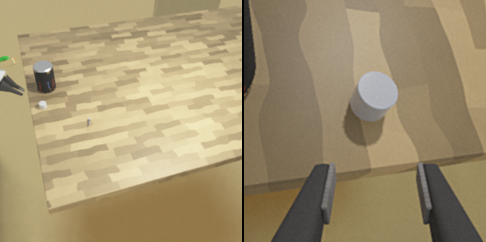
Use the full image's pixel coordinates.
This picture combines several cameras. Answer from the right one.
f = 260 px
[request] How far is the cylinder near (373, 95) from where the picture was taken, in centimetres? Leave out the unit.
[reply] 16.6
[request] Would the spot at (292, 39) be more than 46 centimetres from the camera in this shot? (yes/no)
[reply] No.
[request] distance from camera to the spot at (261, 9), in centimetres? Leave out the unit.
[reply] 18.9
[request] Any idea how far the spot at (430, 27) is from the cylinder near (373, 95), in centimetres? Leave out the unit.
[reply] 10.9
